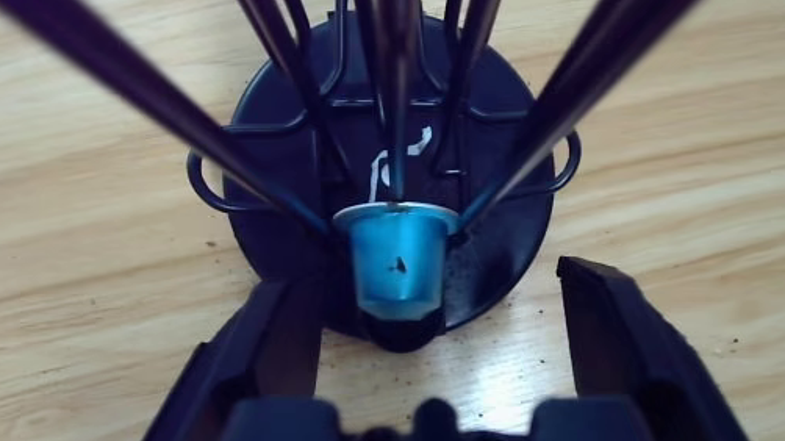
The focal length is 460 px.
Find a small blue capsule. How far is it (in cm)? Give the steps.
Location: (397, 255)
Edges: (395, 204), (395, 322)
Apparent span = 322 - 204 = 118 px
Real span ≈ 3.3 cm
Distance from the camera = focal length × real span / apparent span = 460 × 3.3 / 118 = 12.9 cm
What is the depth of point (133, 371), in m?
0.158
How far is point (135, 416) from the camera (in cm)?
15.9
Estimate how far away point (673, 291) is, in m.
0.171
